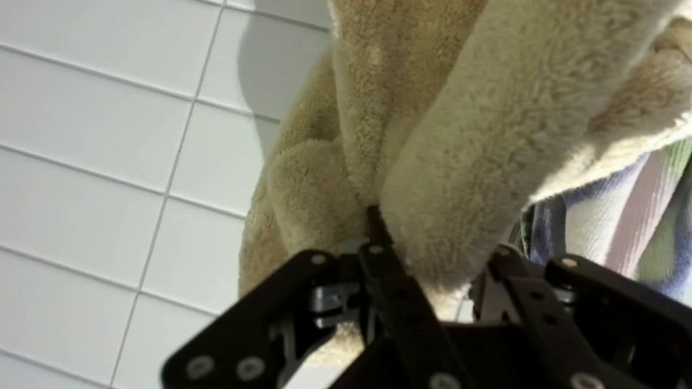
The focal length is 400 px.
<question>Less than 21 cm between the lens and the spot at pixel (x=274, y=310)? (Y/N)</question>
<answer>Y</answer>
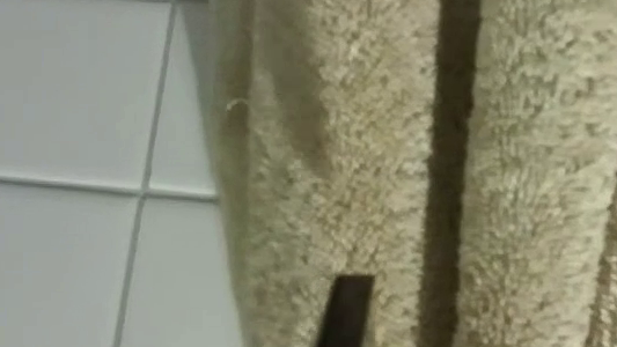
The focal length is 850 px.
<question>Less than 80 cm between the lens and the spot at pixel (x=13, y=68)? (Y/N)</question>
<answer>Y</answer>
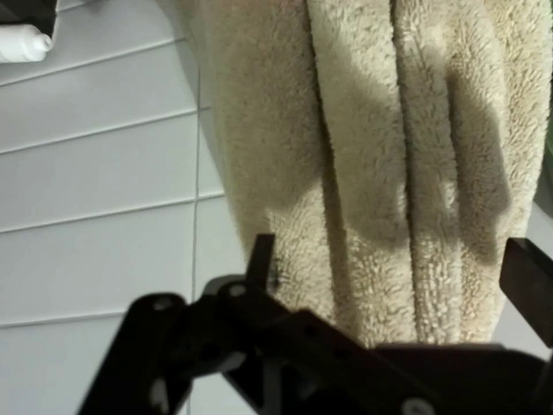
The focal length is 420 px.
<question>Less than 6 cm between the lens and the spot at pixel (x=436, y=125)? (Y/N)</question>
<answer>N</answer>
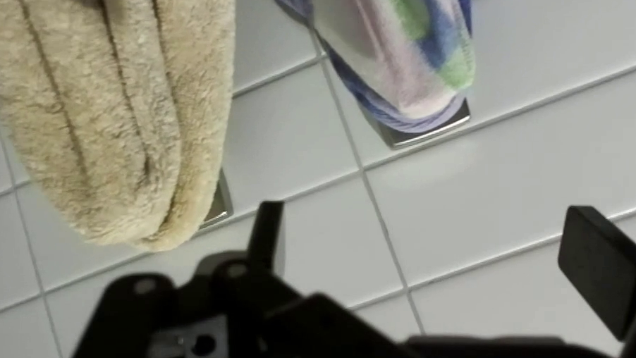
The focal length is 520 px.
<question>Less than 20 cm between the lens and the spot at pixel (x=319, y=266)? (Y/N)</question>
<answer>N</answer>
